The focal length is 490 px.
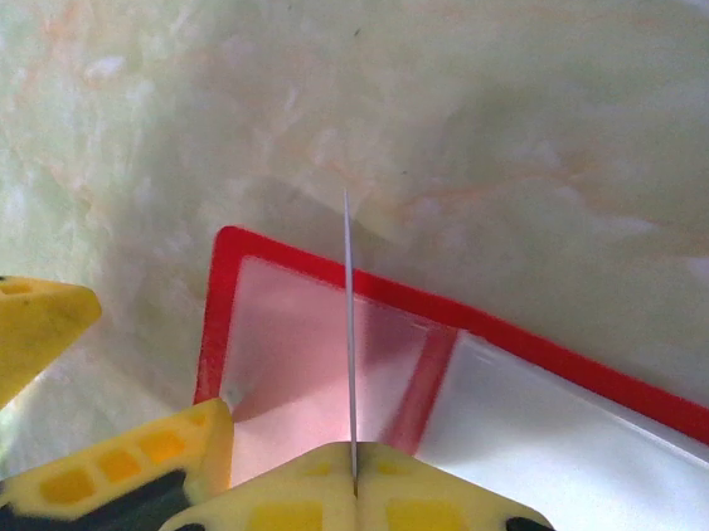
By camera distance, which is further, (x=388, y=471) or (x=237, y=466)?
(x=237, y=466)

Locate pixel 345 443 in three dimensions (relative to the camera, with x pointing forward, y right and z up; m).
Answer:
(0.089, -0.002, -0.033)

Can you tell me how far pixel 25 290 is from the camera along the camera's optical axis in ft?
0.631

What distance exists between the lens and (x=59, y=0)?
23.1 cm

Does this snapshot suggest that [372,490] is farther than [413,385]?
No

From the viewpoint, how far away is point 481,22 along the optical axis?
0.122 metres

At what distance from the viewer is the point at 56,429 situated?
0.845 feet

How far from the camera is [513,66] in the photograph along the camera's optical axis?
119 mm

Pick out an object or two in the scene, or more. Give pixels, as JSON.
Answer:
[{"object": "credit card", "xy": [349, 326]}]

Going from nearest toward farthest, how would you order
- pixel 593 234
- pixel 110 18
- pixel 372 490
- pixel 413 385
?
pixel 372 490, pixel 593 234, pixel 413 385, pixel 110 18

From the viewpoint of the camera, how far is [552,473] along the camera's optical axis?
0.117 metres

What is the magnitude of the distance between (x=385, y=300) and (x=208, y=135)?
0.093 m

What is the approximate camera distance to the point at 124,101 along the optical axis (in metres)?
0.207

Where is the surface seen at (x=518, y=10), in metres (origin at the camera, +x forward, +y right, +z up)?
(0.118, 0.039, 0.061)

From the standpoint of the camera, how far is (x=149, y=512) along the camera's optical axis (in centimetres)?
10.8

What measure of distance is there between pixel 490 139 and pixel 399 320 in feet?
0.175

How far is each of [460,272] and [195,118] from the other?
116 millimetres
